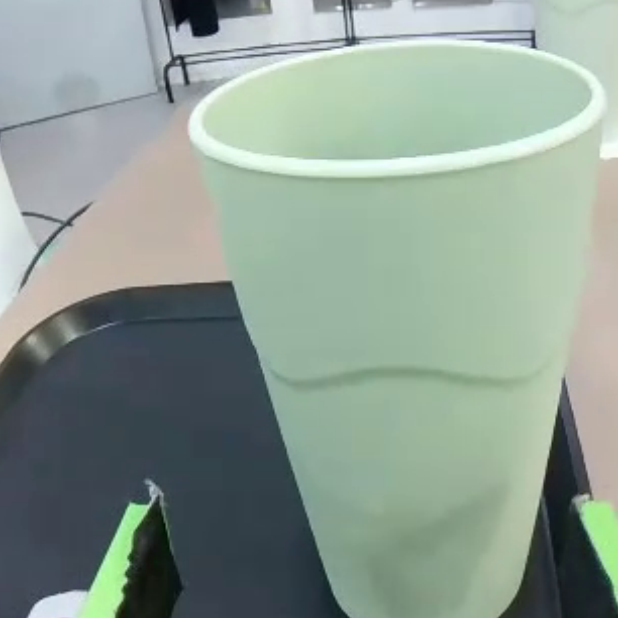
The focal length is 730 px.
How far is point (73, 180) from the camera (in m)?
3.01
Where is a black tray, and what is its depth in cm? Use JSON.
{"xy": [138, 386], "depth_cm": 33.0}
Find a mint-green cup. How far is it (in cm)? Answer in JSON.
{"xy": [402, 186], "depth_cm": 11.4}
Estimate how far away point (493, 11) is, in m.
3.68
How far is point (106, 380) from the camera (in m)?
0.34
